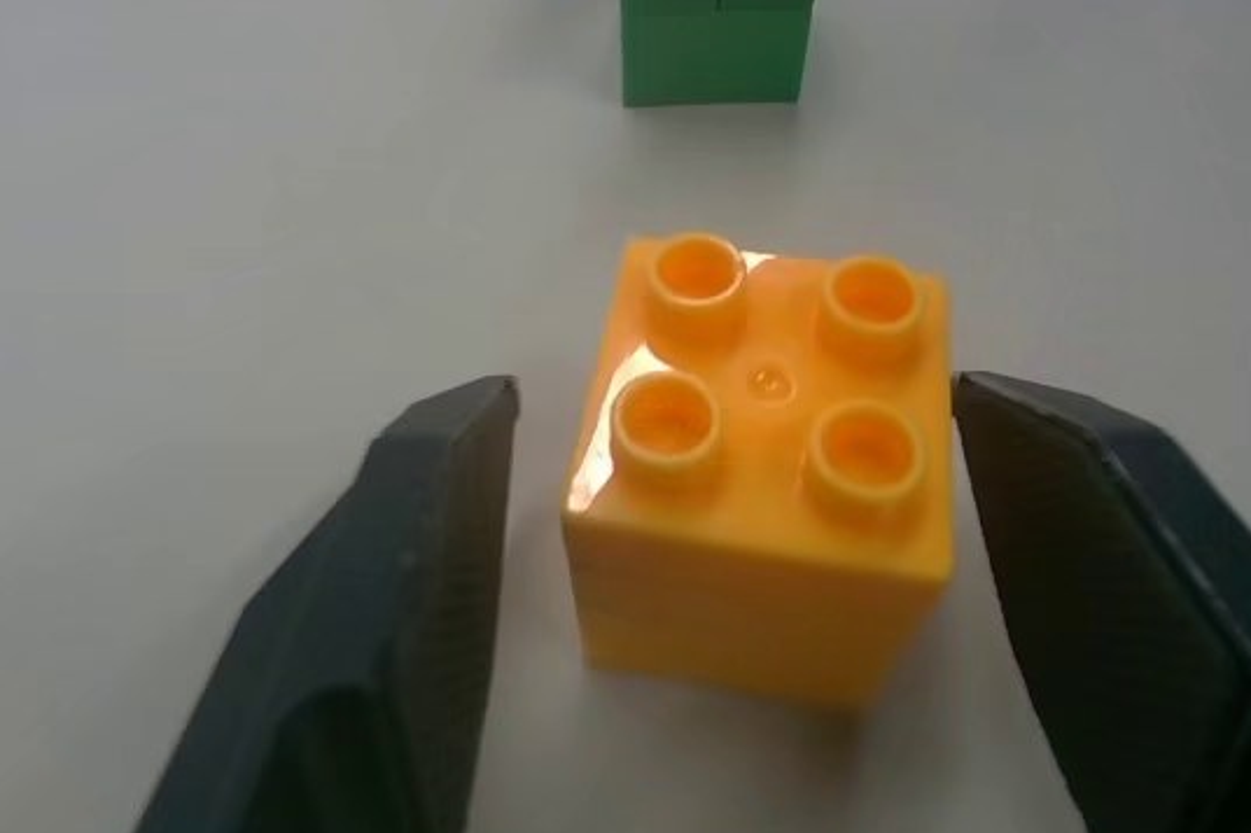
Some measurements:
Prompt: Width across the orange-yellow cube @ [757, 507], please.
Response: To grasp the orange-yellow cube @ [757, 507], the gripper must open about 32 millimetres.

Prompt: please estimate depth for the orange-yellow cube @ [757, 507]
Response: The orange-yellow cube @ [757, 507] lies at roughly 77 millimetres from the camera.

